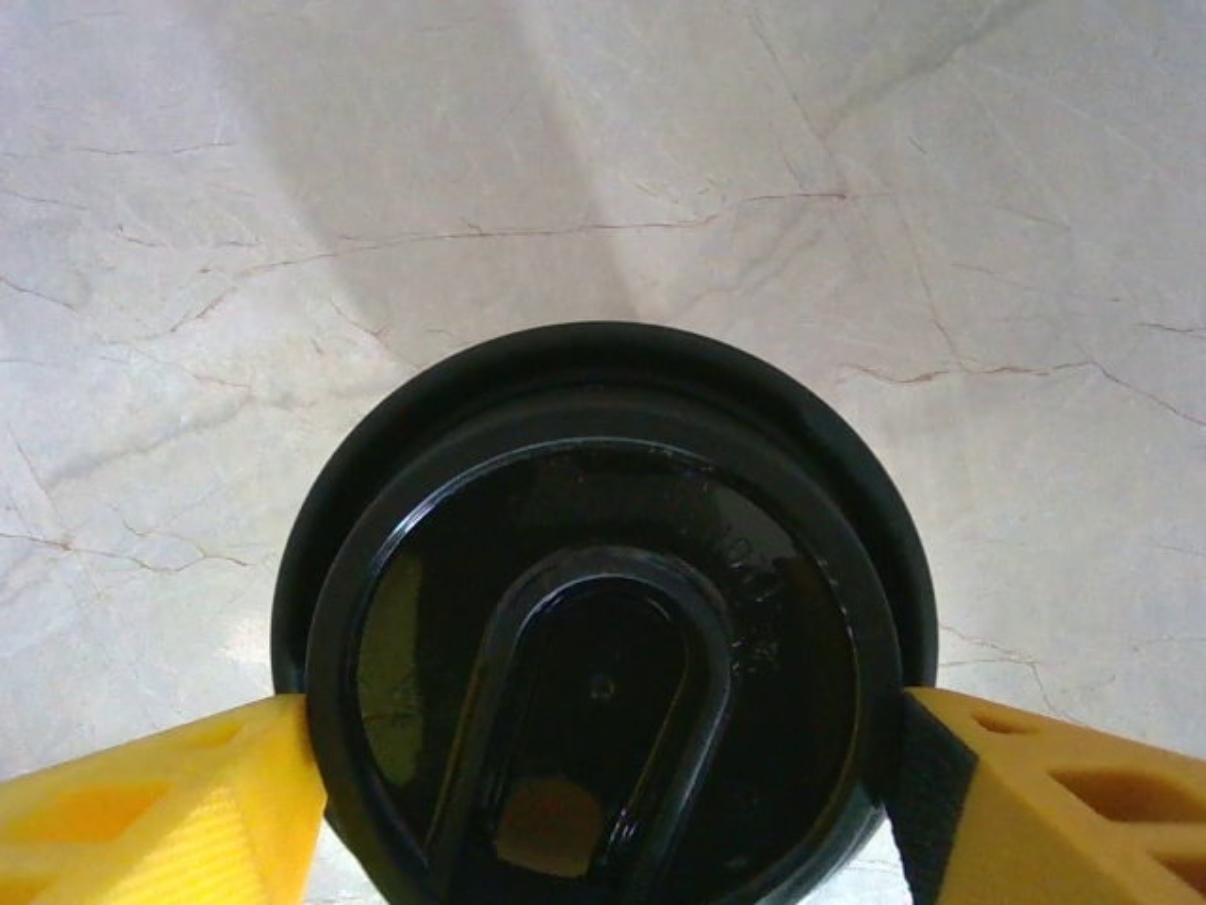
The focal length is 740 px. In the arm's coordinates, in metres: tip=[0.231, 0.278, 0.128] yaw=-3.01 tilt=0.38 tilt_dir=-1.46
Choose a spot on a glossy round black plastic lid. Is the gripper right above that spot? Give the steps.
Glossy round black plastic lid: at (603, 625)
Spot straight below the gripper: (606, 734)
Gap right in the image ~ 0.000 m
Gap up in the image ~ 0.015 m
Image right, in the arm's axes = (cos(yaw), sin(yaw)) = (cos(-3.01), sin(-3.01)) = (-0.991, -0.131)
Image up, in the arm's axes = (-sin(yaw), cos(yaw)) = (0.131, -0.991)
Move = gap right * image right + gap up * image up = 0.000 * (-0.991, -0.131) + 0.015 * (0.131, -0.991) = (0.002, -0.015) m
New position = tip + move = (0.231, 0.278) + (0.002, -0.015) = (0.233, 0.263) m
Distance to move = sqrt(0.002**2 + (-0.015)**2) = 0.015 m
Lined up (within 0.02 m)? 0.015 < 0.02, so yes
